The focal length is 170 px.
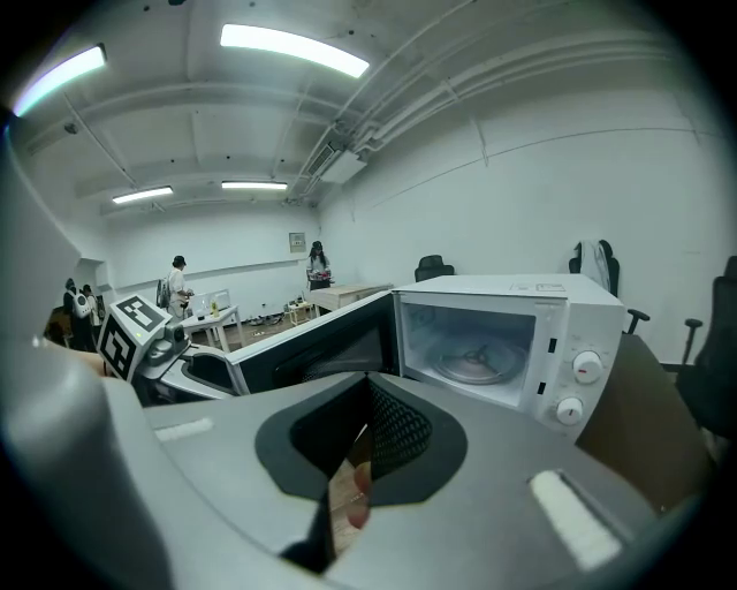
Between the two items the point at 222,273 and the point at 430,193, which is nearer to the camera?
the point at 430,193

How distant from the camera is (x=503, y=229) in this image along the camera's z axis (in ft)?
4.856

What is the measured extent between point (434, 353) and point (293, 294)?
15.260ft

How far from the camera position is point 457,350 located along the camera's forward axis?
0.450m

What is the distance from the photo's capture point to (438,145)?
5.885 ft

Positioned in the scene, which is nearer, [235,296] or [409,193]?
[409,193]

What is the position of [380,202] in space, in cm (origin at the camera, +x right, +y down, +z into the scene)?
(18.8, -147.4, 279.7)

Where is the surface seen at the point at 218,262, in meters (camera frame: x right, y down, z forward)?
(-3.547, -0.620, 3.317)

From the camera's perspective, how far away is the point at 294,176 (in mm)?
3204

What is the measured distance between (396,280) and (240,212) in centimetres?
404.7

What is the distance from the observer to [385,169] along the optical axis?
2.569m

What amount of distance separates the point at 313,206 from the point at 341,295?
362.2 centimetres

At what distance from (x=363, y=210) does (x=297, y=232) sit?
2.239 metres

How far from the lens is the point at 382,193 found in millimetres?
2709

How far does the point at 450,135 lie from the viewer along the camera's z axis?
1.622m

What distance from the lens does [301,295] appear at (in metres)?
4.663

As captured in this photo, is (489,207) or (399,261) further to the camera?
(399,261)
